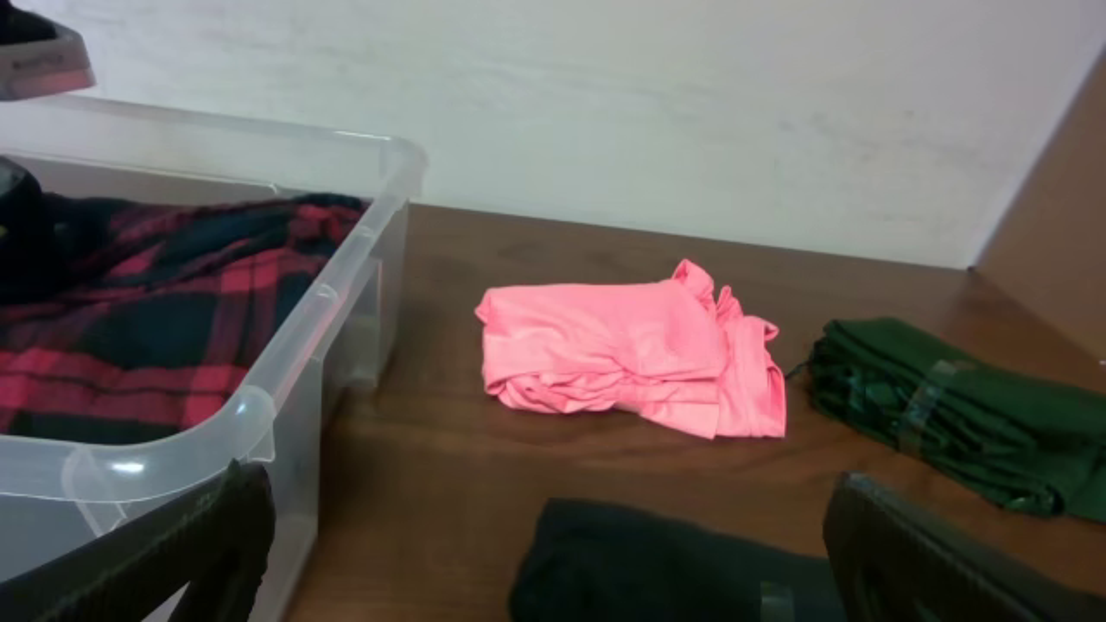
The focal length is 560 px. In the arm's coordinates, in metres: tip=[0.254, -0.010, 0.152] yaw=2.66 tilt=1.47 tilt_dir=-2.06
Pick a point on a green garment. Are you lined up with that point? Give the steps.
Green garment: pixel (1008, 429)
Where the gripper would land if lowered straight down: below the picture
Error right in the picture ~ 0.284 m
Error up in the picture ~ 0.187 m
Picture right, in the arm's axes = (cos(yaw), sin(yaw)) = (cos(2.66), sin(2.66)) = (-0.886, 0.463)
Picture up, in the arm's axes = (-sin(yaw), cos(yaw)) = (-0.463, -0.886)
Move = error right * picture right + error up * picture up = 0.284 * (-0.886, 0.463) + 0.187 * (-0.463, -0.886) = (-0.338, -0.034) m
Target = tip + move = (0.254, -0.010) + (-0.338, -0.034) = (-0.084, -0.044) m
Length of the move = sqrt((-0.338)**2 + (-0.034)**2) = 0.340 m
Lined up (within 0.02 m)? 0.340 >= 0.02, so no
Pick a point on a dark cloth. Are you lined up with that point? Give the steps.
Dark cloth: pixel (619, 564)
Where the gripper would land if lowered straight down: below the picture
Error right in the picture ~ 0.044 m
Error up in the picture ~ 0.094 m
Picture right, in the arm's axes = (cos(yaw), sin(yaw)) = (cos(2.66), sin(2.66)) = (-0.886, 0.463)
Picture up, in the arm's axes = (-sin(yaw), cos(yaw)) = (-0.463, -0.886)
Move = error right * picture right + error up * picture up = 0.044 * (-0.886, 0.463) + 0.094 * (-0.463, -0.886) = (-0.083, -0.063) m
Target = tip + move = (0.254, -0.010) + (-0.083, -0.063) = (0.171, -0.073) m
Length of the move = sqrt((-0.083)**2 + (-0.063)**2) = 0.104 m
Lined up (within 0.02 m)? 0.104 >= 0.02, so no
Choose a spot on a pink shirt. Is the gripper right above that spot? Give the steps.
Pink shirt: pixel (643, 348)
Where the gripper would land if lowered straight down: below the picture
Error right in the picture ~ 0.070 m
Error up in the picture ~ 0.234 m
Picture right, in the arm's axes = (cos(yaw), sin(yaw)) = (cos(2.66), sin(2.66)) = (-0.886, 0.463)
Picture up, in the arm's axes = (-sin(yaw), cos(yaw)) = (-0.463, -0.886)
Move = error right * picture right + error up * picture up = 0.070 * (-0.886, 0.463) + 0.234 * (-0.463, -0.886) = (-0.170, -0.175) m
Target = tip + move = (0.254, -0.010) + (-0.170, -0.175) = (0.084, -0.185) m
Length of the move = sqrt((-0.170)**2 + (-0.175)**2) = 0.244 m
Lined up (within 0.02 m)? 0.244 >= 0.02, so no
